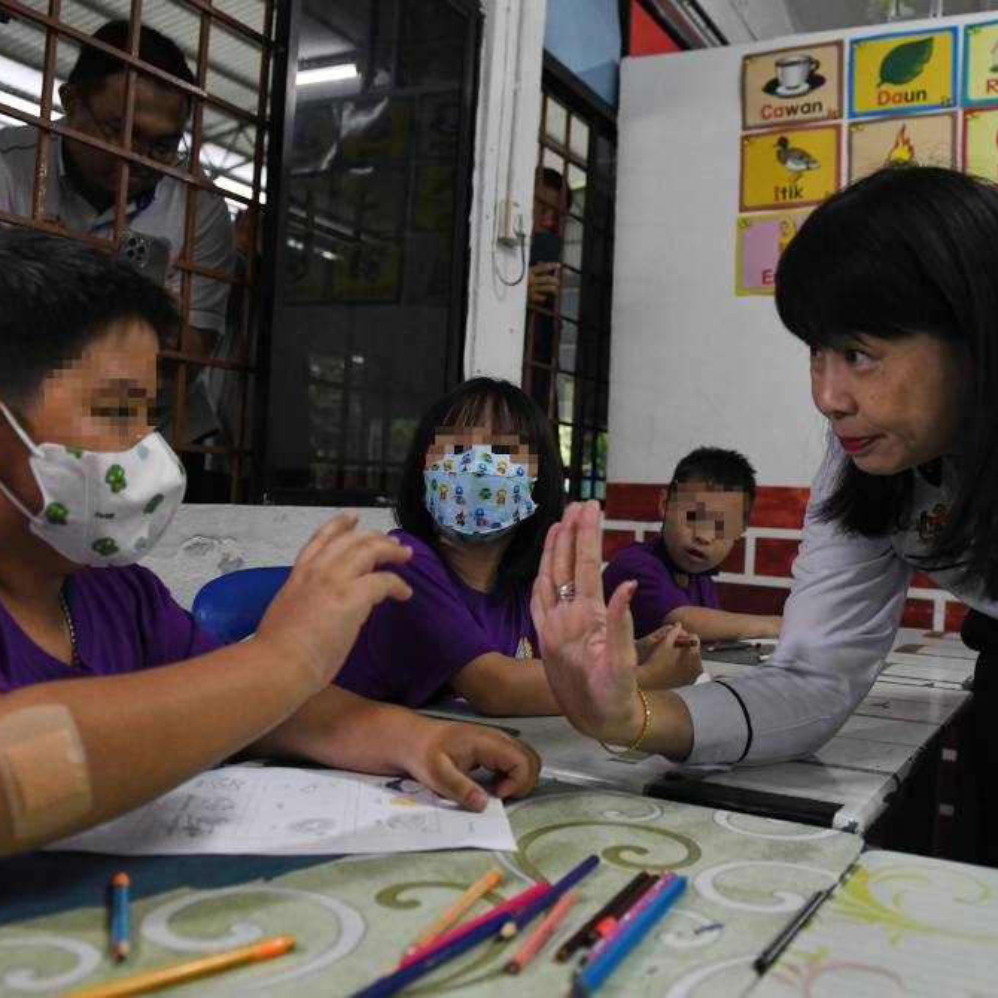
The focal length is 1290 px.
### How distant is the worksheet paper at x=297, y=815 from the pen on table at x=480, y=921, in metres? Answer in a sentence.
distance from the pen on table at x=480, y=921 to the worksheet paper at x=297, y=815 is roughly 0.203 metres

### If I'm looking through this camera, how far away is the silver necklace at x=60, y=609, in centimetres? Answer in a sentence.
Along the camera's viewing axis, the silver necklace at x=60, y=609 is 86.5 centimetres out.

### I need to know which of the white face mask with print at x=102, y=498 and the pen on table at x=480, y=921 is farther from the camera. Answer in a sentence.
Depth comparison of the white face mask with print at x=102, y=498 and the pen on table at x=480, y=921: the farther is the white face mask with print.

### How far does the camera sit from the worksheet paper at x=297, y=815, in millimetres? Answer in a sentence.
The depth of the worksheet paper at x=297, y=815 is 786 millimetres.

